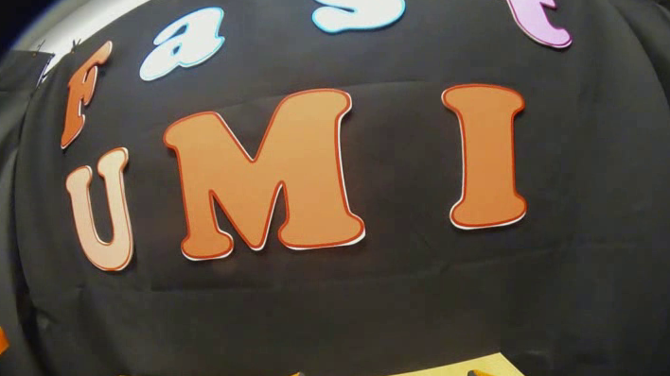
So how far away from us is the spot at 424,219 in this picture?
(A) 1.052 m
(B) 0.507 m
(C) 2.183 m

B

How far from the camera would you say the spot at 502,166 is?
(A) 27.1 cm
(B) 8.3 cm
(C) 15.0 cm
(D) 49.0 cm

D

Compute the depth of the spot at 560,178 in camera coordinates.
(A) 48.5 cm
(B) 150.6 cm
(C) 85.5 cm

A

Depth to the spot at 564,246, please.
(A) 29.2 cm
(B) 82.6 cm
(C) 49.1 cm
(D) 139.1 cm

C

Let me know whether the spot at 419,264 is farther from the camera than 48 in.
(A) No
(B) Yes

A

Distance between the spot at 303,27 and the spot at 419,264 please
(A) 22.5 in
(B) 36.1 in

A

